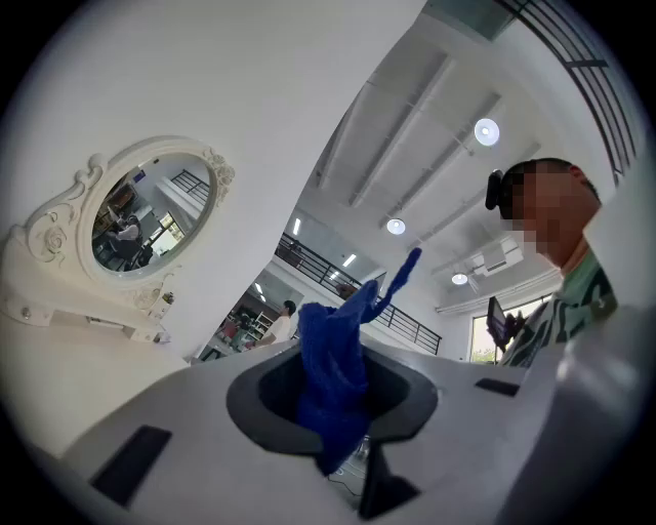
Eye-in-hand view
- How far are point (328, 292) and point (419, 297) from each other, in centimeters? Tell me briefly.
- A string stretched from point (328, 292) to point (419, 297) would measure 340.8 centimeters.
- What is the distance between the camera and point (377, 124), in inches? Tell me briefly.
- Point (377, 124) lies at roughly 119.3 inches from the camera.
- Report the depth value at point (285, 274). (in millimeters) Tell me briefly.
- The depth of point (285, 274) is 3884 millimeters.
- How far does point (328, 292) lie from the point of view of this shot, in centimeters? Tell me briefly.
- The camera sees point (328, 292) at a depth of 389.1 centimeters.
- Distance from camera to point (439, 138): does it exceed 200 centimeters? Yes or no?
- Yes.
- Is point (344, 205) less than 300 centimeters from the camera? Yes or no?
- No.
